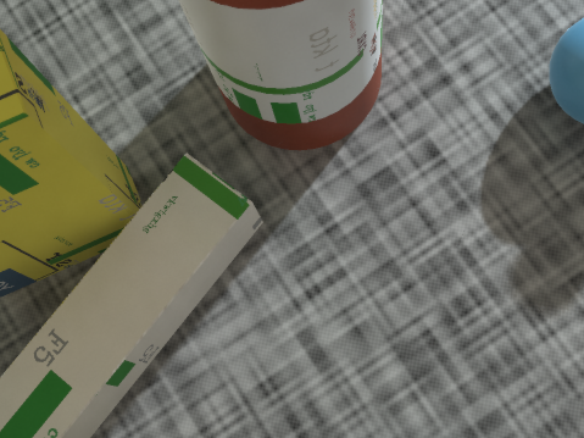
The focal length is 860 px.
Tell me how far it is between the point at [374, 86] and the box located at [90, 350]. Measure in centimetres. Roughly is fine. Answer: Approximately 19 cm.
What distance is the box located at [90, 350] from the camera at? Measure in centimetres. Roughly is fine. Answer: Approximately 40 cm.
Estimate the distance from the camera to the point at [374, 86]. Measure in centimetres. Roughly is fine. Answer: Approximately 44 cm.
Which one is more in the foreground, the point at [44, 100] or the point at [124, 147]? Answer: The point at [44, 100].
